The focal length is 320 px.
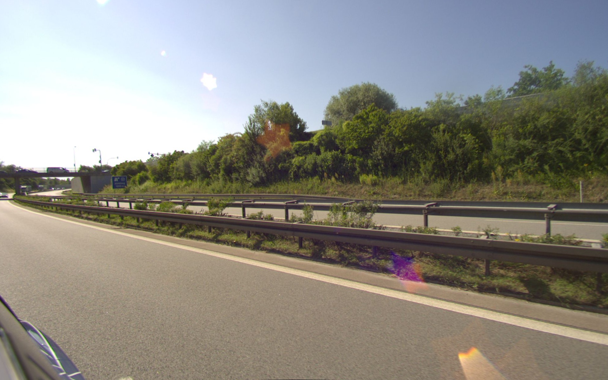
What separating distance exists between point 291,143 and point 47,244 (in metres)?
26.7

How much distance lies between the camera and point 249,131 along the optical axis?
125 ft

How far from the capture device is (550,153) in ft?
60.8

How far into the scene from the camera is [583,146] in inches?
709

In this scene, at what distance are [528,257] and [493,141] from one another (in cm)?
1894

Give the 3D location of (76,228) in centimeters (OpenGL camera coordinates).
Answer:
(-1038, -178, -1470)

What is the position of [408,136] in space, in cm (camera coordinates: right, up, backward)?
(921, 430, -2667)

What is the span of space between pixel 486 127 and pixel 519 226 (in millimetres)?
19979

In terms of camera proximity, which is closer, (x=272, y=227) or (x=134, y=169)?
(x=272, y=227)

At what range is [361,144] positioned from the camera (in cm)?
2670

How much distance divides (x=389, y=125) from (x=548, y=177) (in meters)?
11.3

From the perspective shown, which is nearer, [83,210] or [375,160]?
[83,210]

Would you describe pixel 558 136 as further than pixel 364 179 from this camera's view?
No

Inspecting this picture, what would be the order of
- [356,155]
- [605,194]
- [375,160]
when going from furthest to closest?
[356,155], [375,160], [605,194]

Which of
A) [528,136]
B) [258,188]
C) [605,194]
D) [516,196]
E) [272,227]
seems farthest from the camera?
[258,188]

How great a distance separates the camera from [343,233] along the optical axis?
6268 mm

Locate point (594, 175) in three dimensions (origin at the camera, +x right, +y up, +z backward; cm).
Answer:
(1578, 69, -1690)

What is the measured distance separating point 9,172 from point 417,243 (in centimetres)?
9979

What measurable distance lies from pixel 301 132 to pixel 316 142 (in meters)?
2.02

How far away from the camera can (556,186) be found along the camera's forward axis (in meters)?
17.5

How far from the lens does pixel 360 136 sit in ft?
89.4

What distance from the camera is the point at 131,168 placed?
72091mm

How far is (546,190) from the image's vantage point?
57.9 ft
